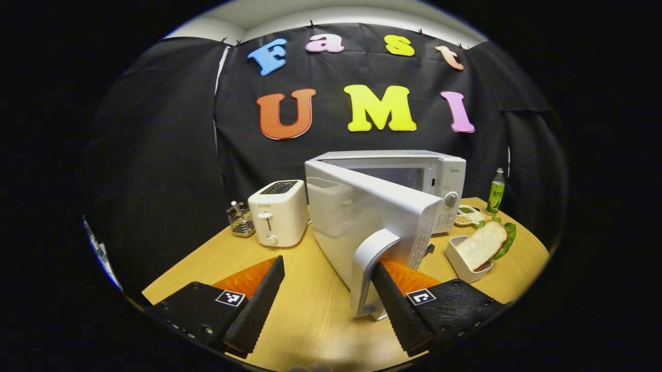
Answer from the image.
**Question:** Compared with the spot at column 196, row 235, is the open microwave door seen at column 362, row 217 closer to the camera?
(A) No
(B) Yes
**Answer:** B

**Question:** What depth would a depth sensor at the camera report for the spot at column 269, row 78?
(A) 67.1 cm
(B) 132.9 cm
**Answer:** A

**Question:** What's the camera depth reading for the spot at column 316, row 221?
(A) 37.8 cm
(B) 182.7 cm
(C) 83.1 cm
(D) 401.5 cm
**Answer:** A

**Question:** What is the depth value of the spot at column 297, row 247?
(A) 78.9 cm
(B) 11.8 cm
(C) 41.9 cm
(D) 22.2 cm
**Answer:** C

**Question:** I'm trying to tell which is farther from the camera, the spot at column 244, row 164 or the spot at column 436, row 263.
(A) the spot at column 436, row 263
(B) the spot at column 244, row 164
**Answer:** B

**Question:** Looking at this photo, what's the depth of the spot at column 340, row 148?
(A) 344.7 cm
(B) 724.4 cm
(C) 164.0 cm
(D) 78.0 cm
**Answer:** D

